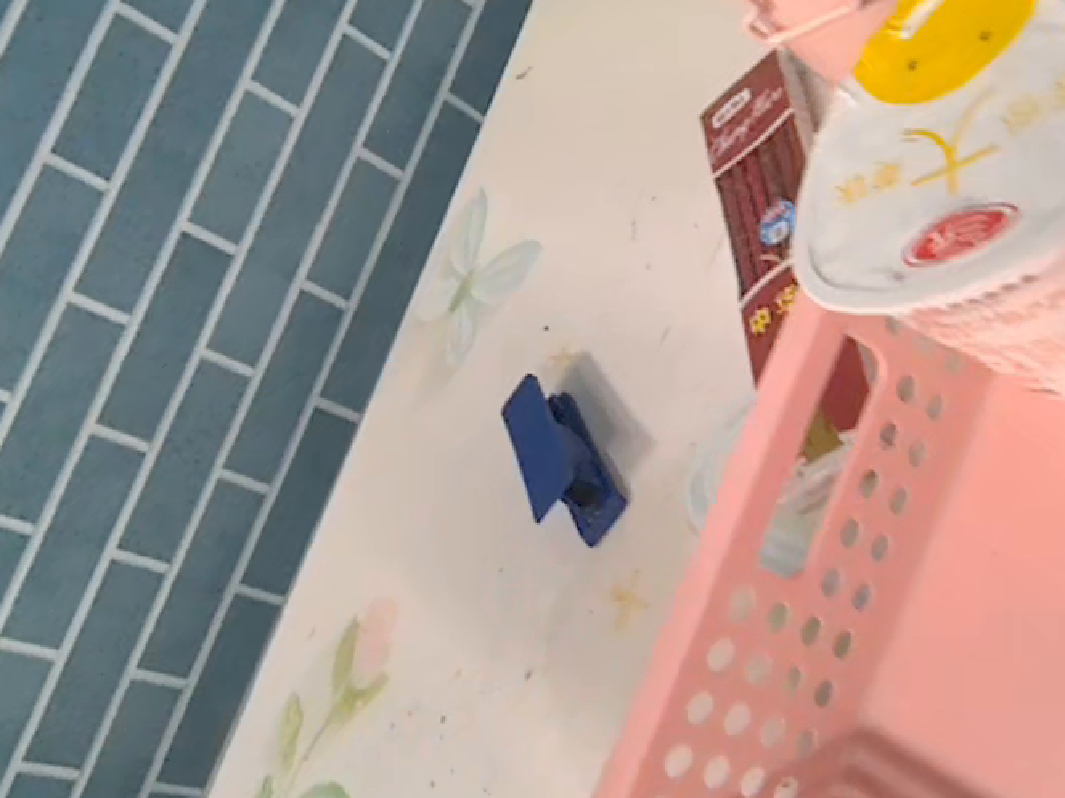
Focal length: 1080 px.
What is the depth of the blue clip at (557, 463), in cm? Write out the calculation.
True size ≈ 7.9 cm
Edge pixels: (519, 386), (597, 543)
Size in the image = √((597 − 519)² + (543 − 386)²) = 175 px
Distance from the camera = focal length × true size / size in the image = 1080 × 7.9 / 175 = 48.8 cm
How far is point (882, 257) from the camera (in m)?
0.276
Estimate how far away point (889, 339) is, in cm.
32.6
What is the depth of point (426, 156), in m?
0.761
